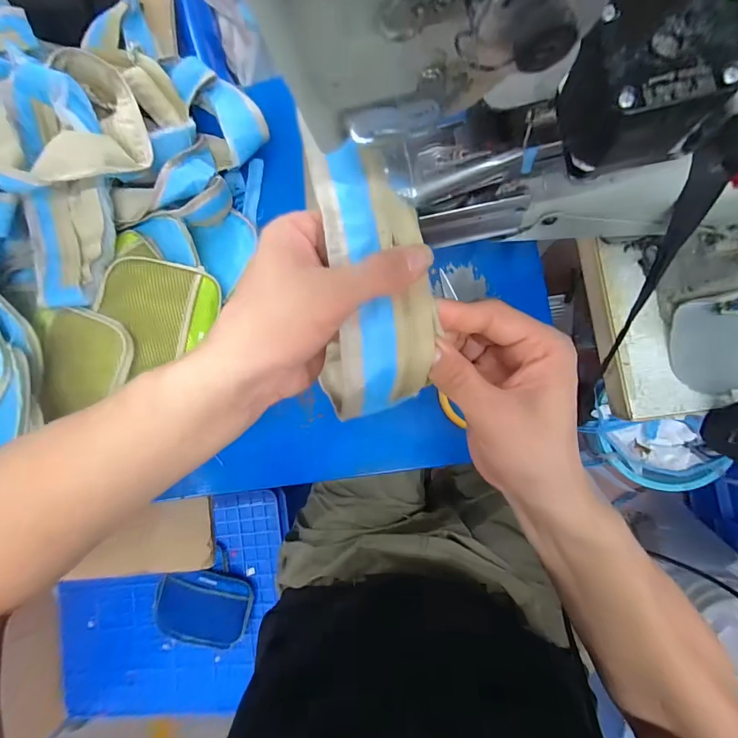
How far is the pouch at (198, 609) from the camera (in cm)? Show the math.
Edges: (154, 606), (253, 606)
Real span ≈ 21.1 cm
Apparent span = 253 − 154 = 99 px
Focal length ≈ 380 px
Distance from the camera = focal length × real span ÷ apparent span = 380 × 21.1 ÷ 99 = 81.0 cm
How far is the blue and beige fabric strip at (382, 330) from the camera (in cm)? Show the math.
Edges: (349, 139), (372, 414)
Real span ≈ 16.1 cm
Apparent span = √((372 − 349)² + (414 − 139)²) = 276 px
Distance from the camera = focal length × real span ÷ apparent span = 380 × 16.1 ÷ 276 = 22.2 cm
